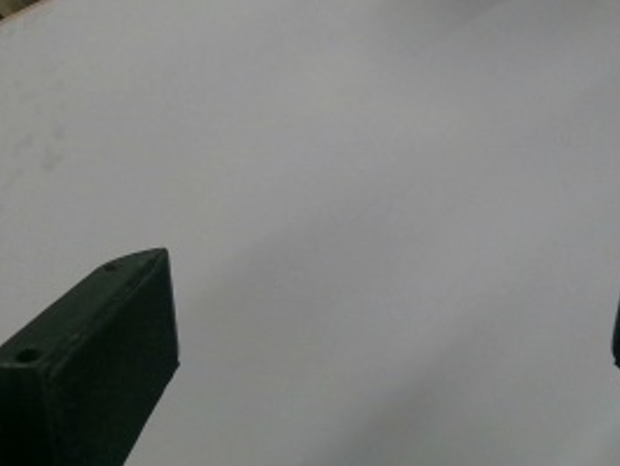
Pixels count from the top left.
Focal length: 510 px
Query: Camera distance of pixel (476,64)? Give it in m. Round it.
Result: about 0.23 m
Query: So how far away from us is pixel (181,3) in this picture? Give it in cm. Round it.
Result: about 33 cm
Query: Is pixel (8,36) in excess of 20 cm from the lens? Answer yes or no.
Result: yes
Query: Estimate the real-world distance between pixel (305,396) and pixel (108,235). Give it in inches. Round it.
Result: about 5 in
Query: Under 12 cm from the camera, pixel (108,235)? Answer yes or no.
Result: no
